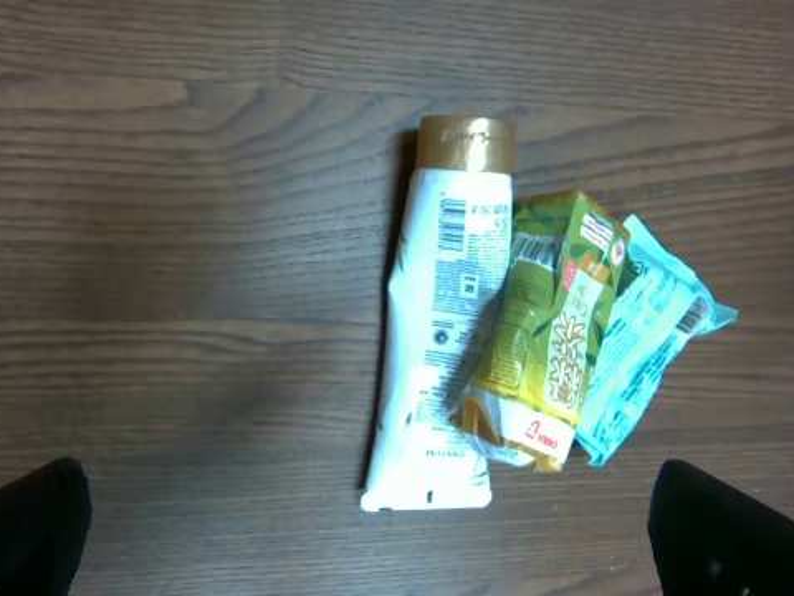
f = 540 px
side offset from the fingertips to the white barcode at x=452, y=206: 4.4 cm to the right.
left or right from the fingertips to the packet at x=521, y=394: Right.
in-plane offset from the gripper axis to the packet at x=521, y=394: 7.3 cm to the right and 7.3 cm down.
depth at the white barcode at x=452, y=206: 25.7 cm.
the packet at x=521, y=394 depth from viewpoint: 24.2 cm.
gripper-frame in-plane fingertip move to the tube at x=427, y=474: 3.6 cm to the right and 13.7 cm down.
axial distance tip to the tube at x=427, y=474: 14.6 cm.
